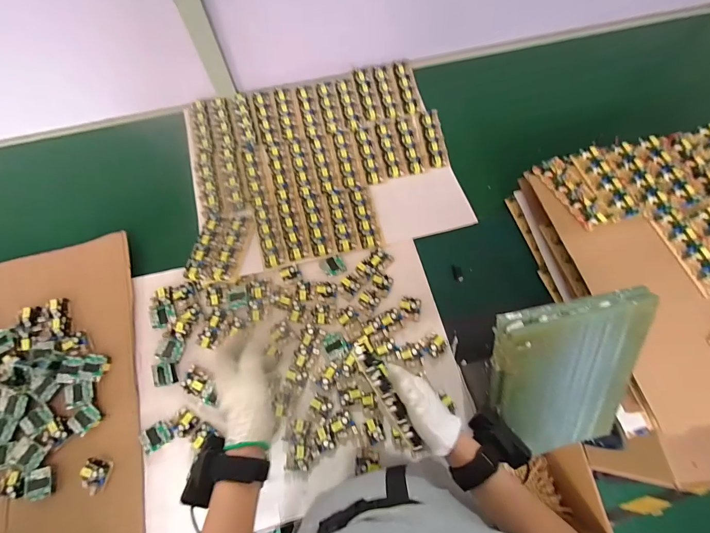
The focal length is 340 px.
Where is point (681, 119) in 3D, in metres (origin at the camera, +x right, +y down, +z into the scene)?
(0.986, -0.442, 1.024)

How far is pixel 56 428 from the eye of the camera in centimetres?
50.2

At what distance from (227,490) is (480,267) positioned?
0.496 meters

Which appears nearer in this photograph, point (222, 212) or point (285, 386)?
point (285, 386)

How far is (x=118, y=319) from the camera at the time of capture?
1.863 ft

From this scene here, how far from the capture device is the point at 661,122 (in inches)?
42.06

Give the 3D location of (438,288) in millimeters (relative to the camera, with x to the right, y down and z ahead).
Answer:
(145, 39, 591)

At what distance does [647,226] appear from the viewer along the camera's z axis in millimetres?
547

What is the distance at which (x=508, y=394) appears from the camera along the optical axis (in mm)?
416

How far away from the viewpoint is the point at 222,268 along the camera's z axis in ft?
1.888

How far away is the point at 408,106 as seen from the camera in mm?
726

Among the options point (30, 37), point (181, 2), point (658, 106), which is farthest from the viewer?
point (30, 37)

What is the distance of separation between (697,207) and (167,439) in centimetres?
90.1

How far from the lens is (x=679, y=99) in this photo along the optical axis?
100.6 cm

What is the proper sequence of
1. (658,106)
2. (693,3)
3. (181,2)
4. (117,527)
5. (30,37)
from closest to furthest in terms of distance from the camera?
(117,527), (181,2), (693,3), (658,106), (30,37)

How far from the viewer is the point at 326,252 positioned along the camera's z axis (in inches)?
23.46

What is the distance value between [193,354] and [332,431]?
251 millimetres

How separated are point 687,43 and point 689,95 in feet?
0.451

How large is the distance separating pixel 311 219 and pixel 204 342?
0.275m

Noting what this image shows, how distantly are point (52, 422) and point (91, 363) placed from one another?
9.3 cm

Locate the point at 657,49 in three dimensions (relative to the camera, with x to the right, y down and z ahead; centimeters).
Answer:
(89.2, -64.0, 100.0)

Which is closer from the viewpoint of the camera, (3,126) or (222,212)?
(222,212)

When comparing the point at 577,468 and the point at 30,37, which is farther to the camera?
the point at 30,37
